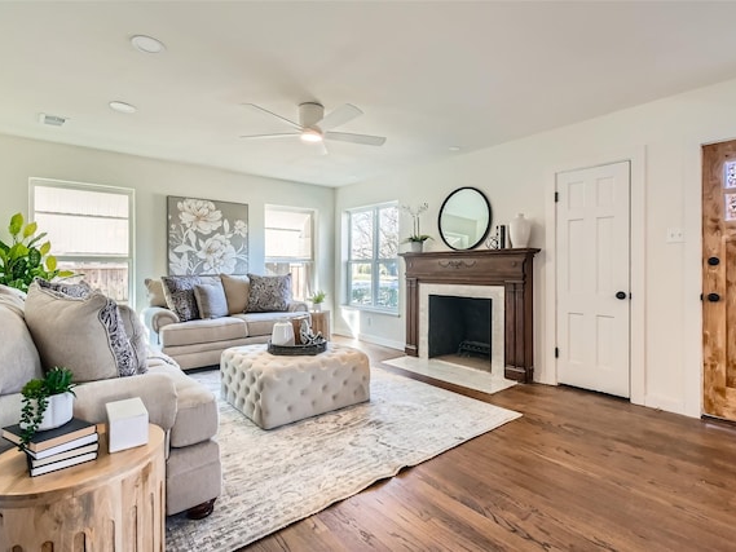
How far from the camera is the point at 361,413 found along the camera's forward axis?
3.02 m

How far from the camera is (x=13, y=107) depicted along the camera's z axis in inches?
138

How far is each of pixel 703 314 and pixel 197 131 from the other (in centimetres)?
480

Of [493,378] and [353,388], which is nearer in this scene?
[353,388]

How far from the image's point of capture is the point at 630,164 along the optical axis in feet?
10.5

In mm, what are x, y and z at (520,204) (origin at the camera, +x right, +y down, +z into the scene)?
(1643, -763, 4051)

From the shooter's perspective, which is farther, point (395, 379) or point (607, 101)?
point (395, 379)

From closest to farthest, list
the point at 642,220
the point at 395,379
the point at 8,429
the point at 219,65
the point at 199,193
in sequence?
the point at 8,429, the point at 219,65, the point at 642,220, the point at 395,379, the point at 199,193

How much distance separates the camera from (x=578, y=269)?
3.59 metres

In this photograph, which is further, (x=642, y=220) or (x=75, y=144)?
(x=75, y=144)

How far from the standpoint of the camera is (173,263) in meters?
5.24

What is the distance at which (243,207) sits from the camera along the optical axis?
5.81m

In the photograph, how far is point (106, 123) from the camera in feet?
12.6

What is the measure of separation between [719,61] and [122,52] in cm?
390

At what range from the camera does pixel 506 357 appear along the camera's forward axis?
13.1 feet

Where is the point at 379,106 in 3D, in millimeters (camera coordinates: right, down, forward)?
(105, -1444, 3278)

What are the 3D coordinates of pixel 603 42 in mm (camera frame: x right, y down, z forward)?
(1432, -1421, 2267)

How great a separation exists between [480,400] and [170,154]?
4589 millimetres

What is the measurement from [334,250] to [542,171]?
12.6ft

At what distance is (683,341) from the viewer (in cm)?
293

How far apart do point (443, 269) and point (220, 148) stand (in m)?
2.99

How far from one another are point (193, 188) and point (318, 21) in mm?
3874

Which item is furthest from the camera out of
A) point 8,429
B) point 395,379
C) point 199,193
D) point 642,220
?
point 199,193
